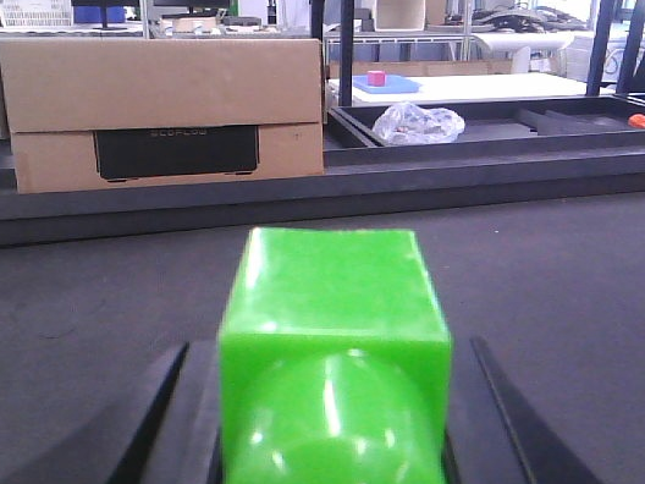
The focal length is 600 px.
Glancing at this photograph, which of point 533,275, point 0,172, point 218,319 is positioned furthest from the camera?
point 0,172

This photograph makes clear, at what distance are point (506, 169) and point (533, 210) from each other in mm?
84

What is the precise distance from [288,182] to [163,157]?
0.636 ft

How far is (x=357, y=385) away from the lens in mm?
83

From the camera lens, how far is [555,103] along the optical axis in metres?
2.043

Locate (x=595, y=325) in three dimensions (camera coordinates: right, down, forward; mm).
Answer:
(312, 95, 705)

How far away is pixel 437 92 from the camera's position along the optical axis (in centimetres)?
227.5

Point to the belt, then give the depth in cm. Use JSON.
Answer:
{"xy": [601, 308], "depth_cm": 73.8}

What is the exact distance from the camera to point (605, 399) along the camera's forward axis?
0.585 metres

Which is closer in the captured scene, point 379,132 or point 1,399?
point 1,399

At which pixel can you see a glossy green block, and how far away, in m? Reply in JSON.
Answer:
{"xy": [332, 295], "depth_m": 0.096}

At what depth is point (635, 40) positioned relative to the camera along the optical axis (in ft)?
6.852

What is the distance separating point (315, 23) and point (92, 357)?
56.68 inches

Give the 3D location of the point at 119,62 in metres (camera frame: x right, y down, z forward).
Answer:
(-0.288, -0.254, 0.845)

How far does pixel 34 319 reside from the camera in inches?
27.63

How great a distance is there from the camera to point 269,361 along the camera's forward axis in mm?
86

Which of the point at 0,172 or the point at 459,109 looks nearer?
the point at 0,172

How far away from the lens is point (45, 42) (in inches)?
32.00

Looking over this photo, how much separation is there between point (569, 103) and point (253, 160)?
149.5cm
